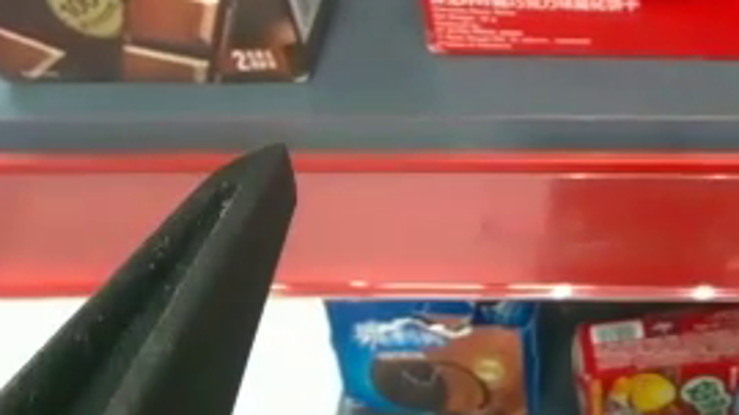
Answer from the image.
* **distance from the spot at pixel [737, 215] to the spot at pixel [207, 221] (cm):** 14.0
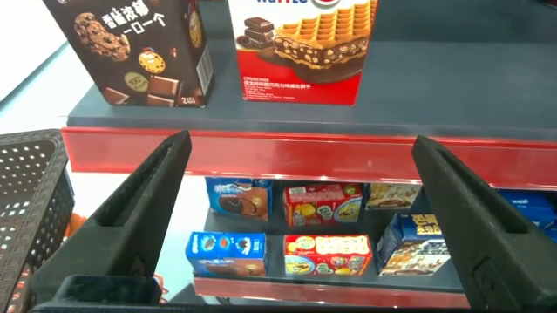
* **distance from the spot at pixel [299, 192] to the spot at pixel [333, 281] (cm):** 16.5
